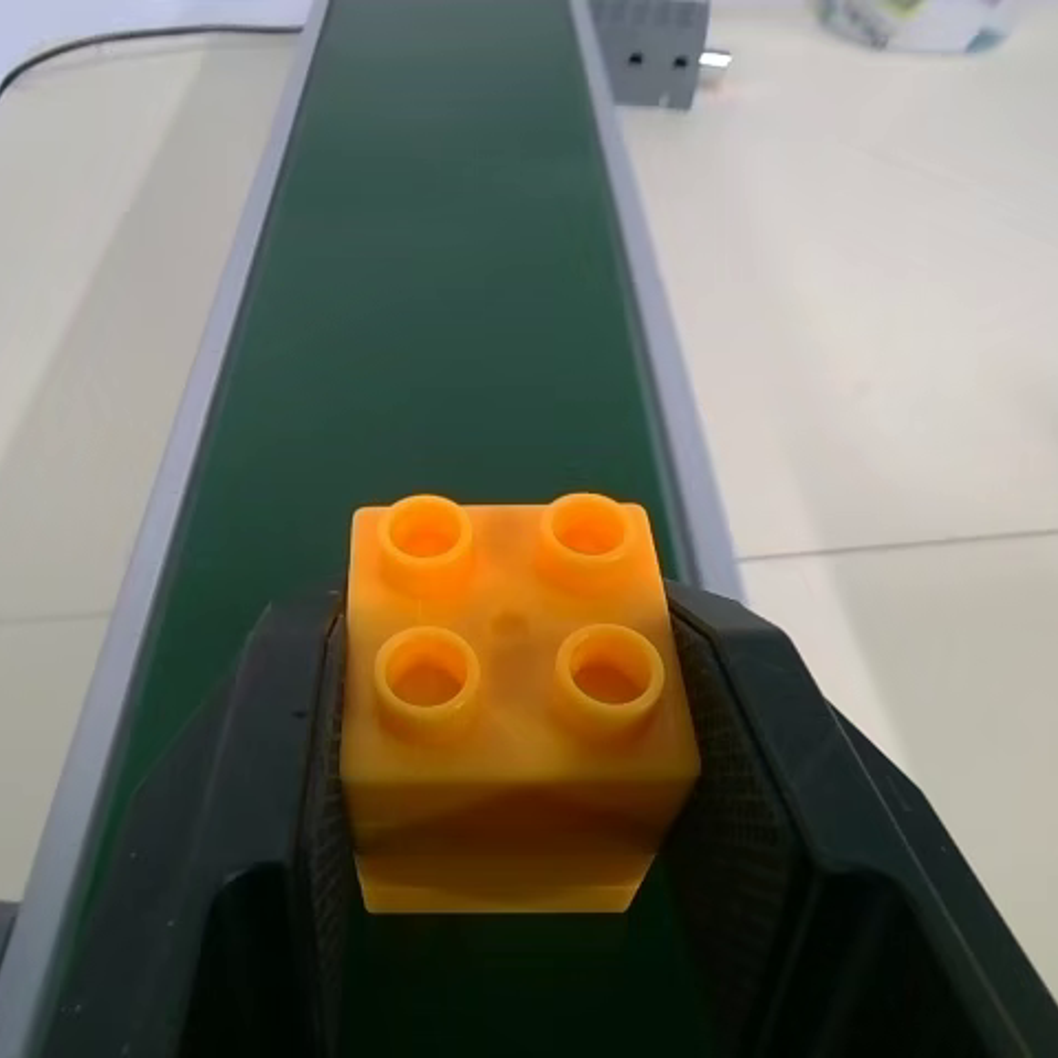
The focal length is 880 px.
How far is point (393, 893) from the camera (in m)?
0.09
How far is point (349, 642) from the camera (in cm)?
8.3
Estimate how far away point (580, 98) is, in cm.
23.0
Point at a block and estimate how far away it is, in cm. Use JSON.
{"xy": [523, 765], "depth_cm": 7.3}
